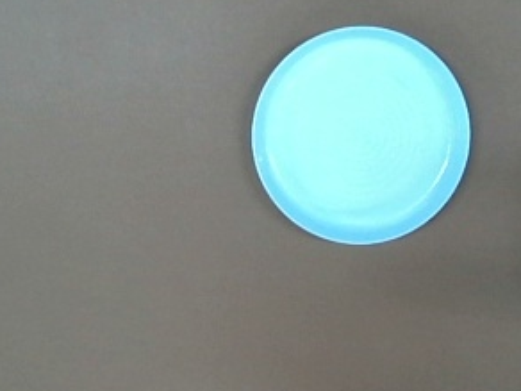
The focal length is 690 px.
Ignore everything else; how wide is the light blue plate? 187 mm
